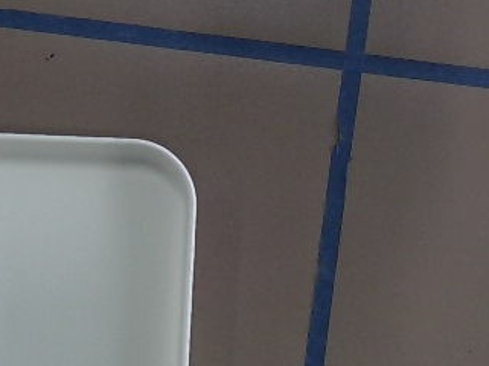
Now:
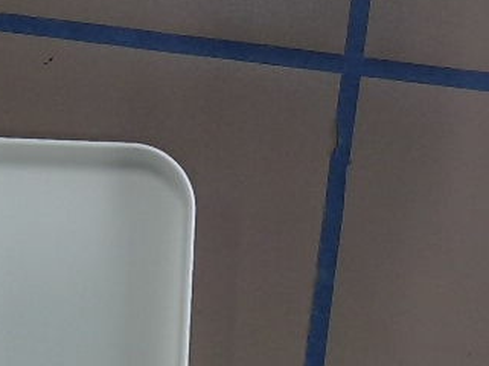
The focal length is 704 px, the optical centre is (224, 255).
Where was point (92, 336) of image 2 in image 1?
[92, 332]
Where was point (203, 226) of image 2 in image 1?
[204, 222]
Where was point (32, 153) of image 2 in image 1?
[33, 149]
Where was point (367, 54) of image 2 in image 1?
[368, 50]
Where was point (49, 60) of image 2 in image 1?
[50, 56]
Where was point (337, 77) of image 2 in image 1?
[338, 73]
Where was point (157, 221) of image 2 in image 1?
[158, 218]
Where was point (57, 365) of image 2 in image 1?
[57, 361]
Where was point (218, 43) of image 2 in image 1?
[219, 39]
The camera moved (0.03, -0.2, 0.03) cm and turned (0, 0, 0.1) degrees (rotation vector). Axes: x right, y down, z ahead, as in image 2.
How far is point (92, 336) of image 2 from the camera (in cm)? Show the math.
Match in image 1: (92, 332)
Lens distortion: small
With the camera's turn undone = (92, 332) rotated by (0, 0, -0.1) degrees = (92, 332)
Disparity in y = 332 - 336 = -4 px, too small to triangulate
Depth ~ 36.6 cm
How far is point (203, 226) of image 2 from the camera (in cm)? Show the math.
Match in image 1: (204, 222)
Lens distortion: small
With the camera's turn undone = (204, 222) rotated by (0, 0, -0.1) degrees = (204, 222)
Disparity in y = 222 - 226 = -4 px, too small to triangulate
Depth ~ 36.9 cm
